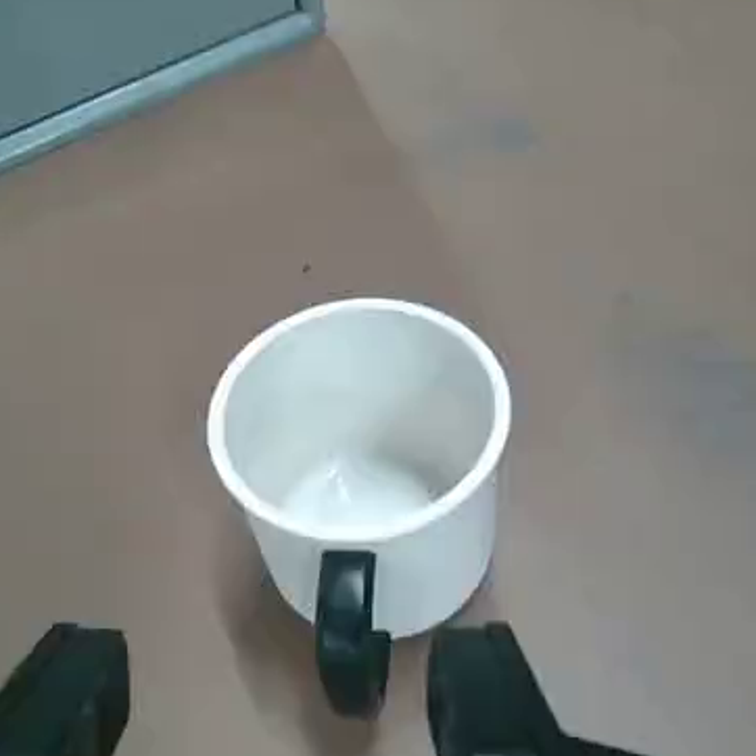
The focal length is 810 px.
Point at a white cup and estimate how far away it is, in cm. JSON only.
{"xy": [368, 450], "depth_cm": 32.9}
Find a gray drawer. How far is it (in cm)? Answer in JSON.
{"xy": [15, 11], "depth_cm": 48.2}
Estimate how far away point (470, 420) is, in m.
0.273
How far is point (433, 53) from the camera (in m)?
0.557
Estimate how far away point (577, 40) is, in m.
0.544
